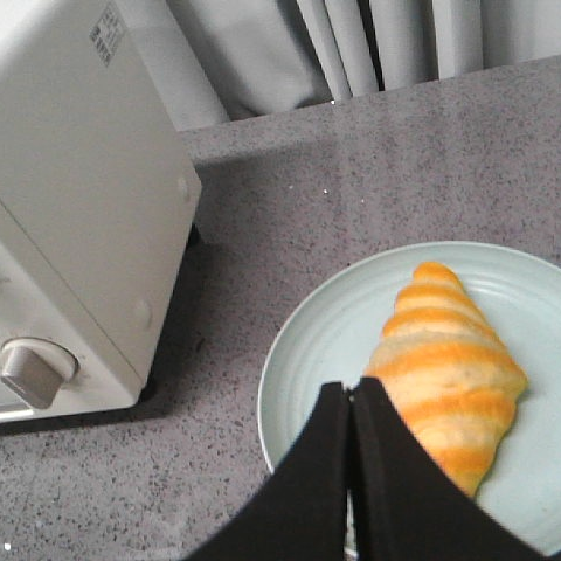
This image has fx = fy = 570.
In the pointing direction, the distance still to close between the jaws and the bread at column 450, row 376 is fourteen centimetres.
I need to move sideways to line up with the bread at column 450, row 376, and the move is five centimetres to the right.
